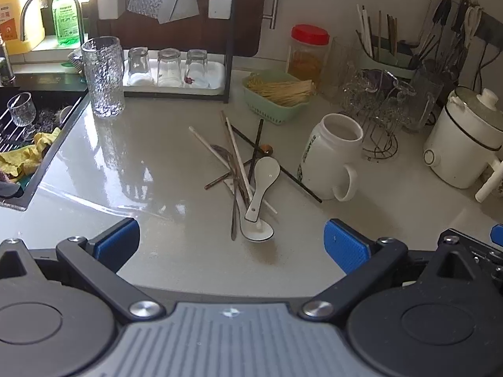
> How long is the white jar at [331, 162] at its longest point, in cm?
14.7
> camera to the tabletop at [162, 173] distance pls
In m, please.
0.498
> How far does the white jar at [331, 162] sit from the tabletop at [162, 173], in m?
0.280
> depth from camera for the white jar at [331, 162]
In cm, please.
43.4
